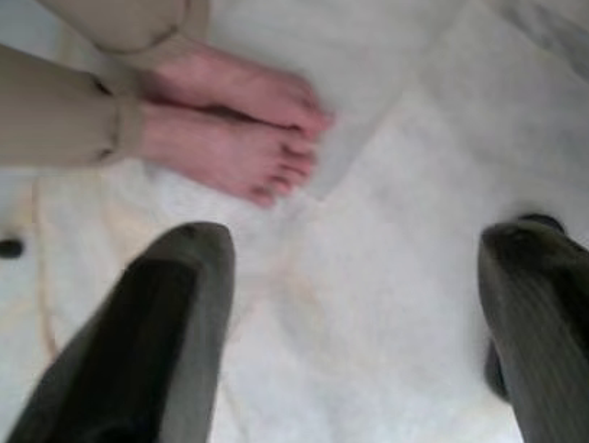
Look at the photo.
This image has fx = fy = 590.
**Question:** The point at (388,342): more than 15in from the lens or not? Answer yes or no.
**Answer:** Yes

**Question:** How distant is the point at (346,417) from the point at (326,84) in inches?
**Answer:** roughly 15in

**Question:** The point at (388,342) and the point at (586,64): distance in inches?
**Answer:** Roughly 15in in a straight line.

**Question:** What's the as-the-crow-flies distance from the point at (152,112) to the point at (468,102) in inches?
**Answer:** Close to 13in.

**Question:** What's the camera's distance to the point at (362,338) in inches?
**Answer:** That's 26in.

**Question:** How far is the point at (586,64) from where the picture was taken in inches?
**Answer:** It's roughly 24in from the lens.

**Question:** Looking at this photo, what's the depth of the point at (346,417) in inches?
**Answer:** Close to 26in.

